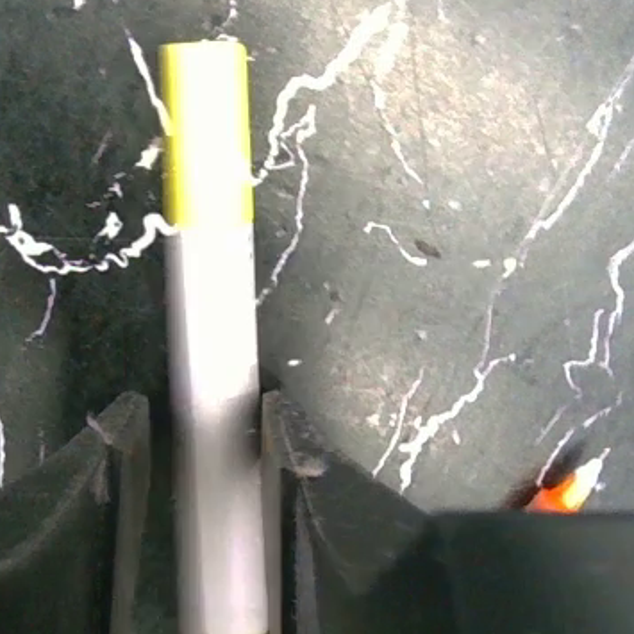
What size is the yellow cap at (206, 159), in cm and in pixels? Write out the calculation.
True size ≈ 3.1 cm
Edge pixels: (203, 41), (209, 225)
Size in the image = √((209 − 203)² + (225 − 41)²) = 184 px
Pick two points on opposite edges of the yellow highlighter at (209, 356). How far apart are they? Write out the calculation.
True size ≈ 1.6 cm
Edge pixels: (171, 358), (256, 355)
Size in the image = √((256 − 171)² + (358 − 355)²) = 85 px
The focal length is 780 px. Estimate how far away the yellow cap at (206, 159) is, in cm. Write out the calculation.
Depth = focal length × true size ÷ size in the image = 780 × 3.1 ÷ 184 = 13.1 cm
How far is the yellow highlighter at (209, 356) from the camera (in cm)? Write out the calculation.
Depth = focal length × true size ÷ size in the image = 780 × 1.6 ÷ 85 = 14.7 cm
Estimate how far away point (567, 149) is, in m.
0.14
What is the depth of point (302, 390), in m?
0.15
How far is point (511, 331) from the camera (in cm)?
14.9
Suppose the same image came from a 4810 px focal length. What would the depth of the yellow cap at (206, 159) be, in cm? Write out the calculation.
Depth = focal length × true size ÷ size in the image = 4810 × 3.1 ÷ 184 = 81.0 cm
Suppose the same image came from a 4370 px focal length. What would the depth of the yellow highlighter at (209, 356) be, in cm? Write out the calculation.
Depth = focal length × true size ÷ size in the image = 4370 × 1.6 ÷ 85 = 82.3 cm
